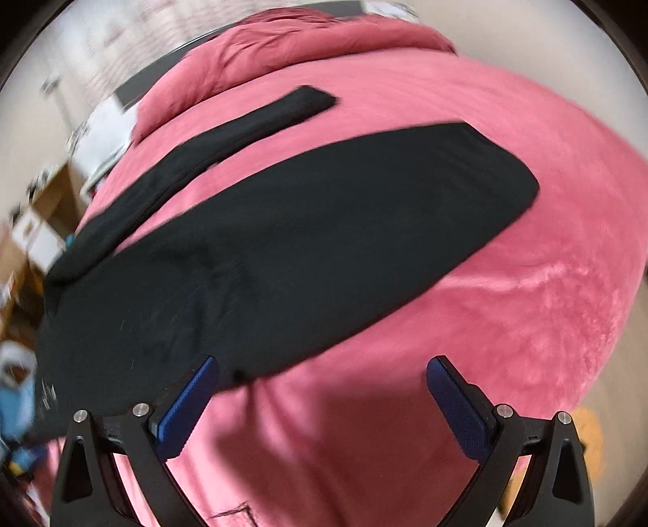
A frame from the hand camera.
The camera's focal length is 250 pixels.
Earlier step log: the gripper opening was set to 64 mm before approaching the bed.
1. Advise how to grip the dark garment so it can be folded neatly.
Pinch it gently by an edge or corner, without catching the bedding underneath, and smooth it flat as you fold.
2. Depth reading at the pink blanket at x=527, y=324?
roughly 117 millimeters
3. Measure how far the black pants at x=284, y=227 and the pink blanket at x=527, y=324 are from each other.
roughly 187 millimeters
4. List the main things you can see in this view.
There is a black garment, pink bedding, two black gripper fingers with blue pads, and a blurry cluttered area on the left.
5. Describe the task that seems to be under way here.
The gripper appears to be handling or folding a black garment laid out on a bed.
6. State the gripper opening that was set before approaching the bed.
The gripper opening was set to 64 mm.
